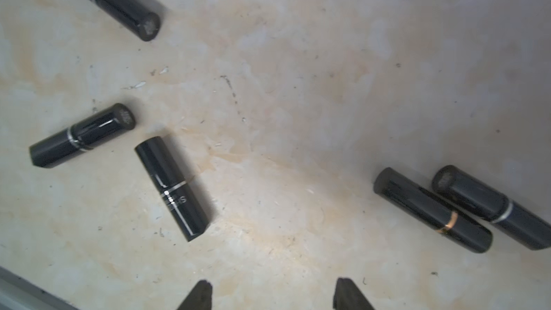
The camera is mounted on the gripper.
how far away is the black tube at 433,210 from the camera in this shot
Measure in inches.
6.0 in
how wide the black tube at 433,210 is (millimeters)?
19 mm
